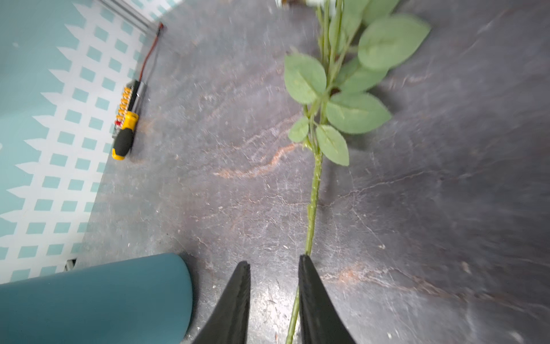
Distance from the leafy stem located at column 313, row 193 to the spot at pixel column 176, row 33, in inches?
19.0 in.
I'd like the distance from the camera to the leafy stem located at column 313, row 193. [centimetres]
14.9 cm.
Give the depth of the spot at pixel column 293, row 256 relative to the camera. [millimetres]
167 mm.
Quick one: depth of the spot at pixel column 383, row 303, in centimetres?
12.5 cm.
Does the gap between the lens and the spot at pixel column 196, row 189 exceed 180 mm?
Yes.
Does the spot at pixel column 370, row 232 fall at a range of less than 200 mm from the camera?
Yes.
